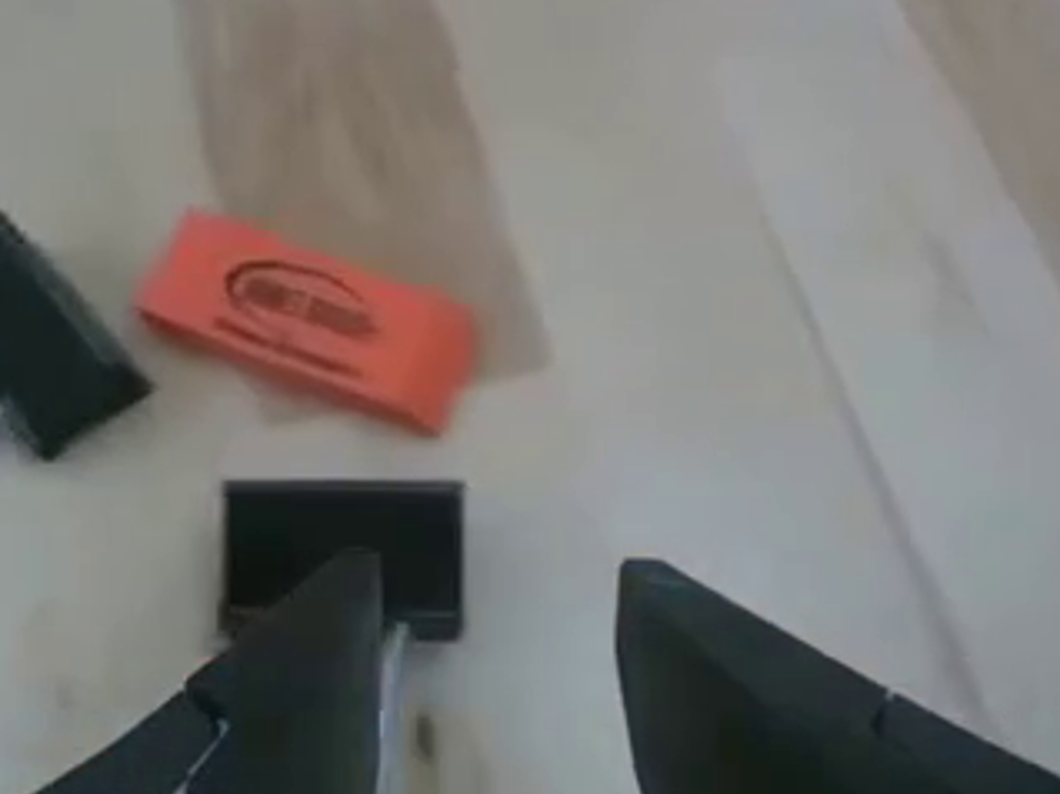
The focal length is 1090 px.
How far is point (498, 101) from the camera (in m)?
0.189
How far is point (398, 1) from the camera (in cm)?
19.8
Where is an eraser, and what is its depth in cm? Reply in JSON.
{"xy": [311, 318], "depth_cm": 16.3}
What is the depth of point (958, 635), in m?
0.154
